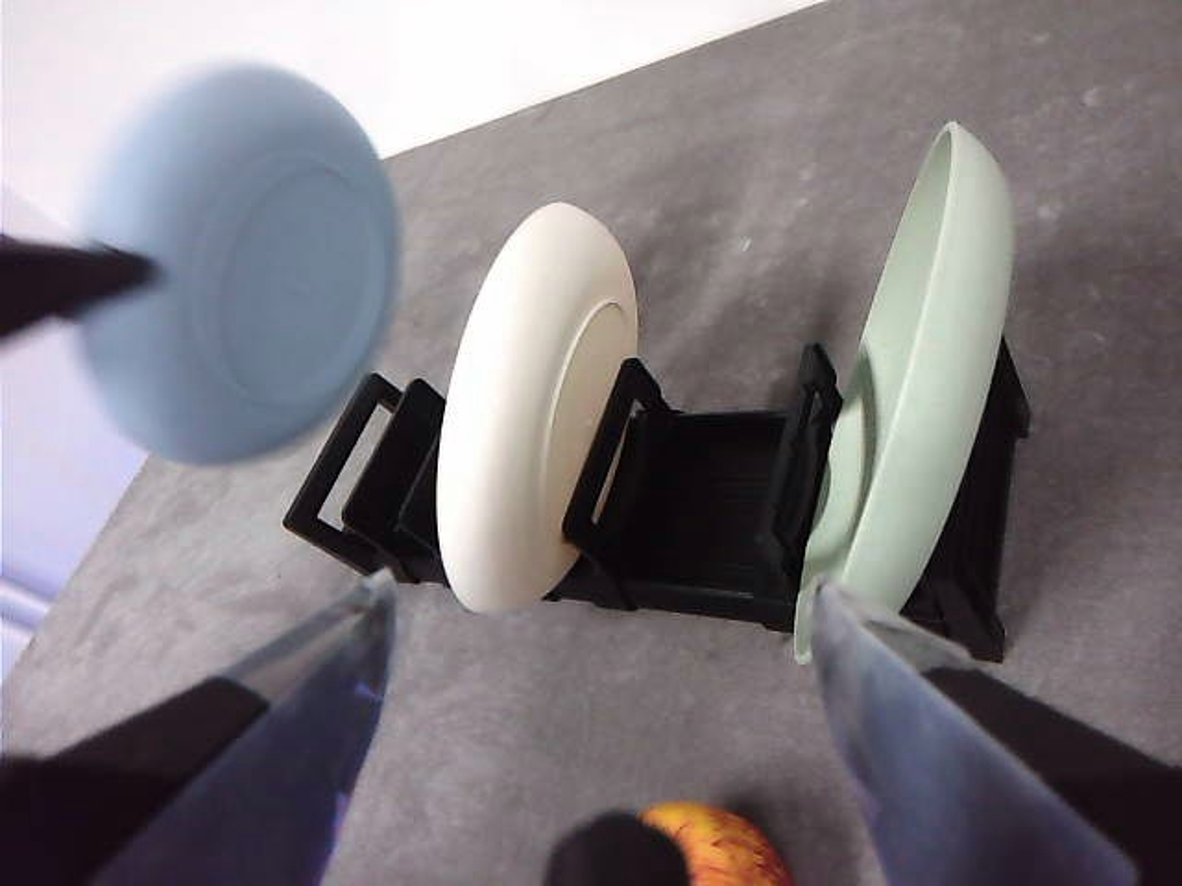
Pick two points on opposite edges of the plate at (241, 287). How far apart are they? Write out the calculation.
True span ~ 14.9 cm
Opposite edges: (224, 464), (253, 65)
Span in pixels = sqrt((253 - 224)**2 + (464 - 65)**2) = 400 px
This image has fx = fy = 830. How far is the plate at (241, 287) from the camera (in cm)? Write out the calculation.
Depth = focal length * true span / span in pixels = 830 * 14.9 / 400 = 30.9 cm
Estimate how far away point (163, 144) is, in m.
0.280
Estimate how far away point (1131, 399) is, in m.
0.359
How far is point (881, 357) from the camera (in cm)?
38.9
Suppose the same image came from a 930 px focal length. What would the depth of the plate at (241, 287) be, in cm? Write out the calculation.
Depth = focal length * true span / span in pixels = 930 * 14.9 / 400 = 34.6 cm
